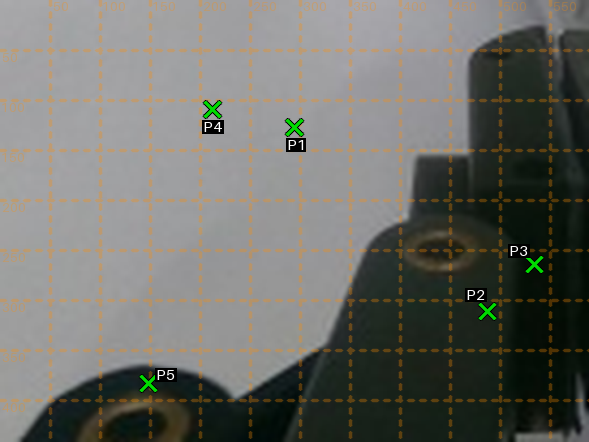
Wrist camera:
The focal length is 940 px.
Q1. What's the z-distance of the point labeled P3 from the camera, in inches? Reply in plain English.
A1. Approximately 3.3 inches.

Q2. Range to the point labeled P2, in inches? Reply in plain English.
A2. Close to 2.7 inches.

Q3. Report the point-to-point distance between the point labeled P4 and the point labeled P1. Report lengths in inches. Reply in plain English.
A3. Somewhere around 0.5 inches.

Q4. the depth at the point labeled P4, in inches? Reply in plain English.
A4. It's 5.8 inches away.

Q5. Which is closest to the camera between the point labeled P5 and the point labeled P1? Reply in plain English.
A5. The point labeled P5 is closer to the camera.

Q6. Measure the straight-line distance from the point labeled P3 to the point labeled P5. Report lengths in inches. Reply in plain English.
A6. Straight line: 1.4 inches.

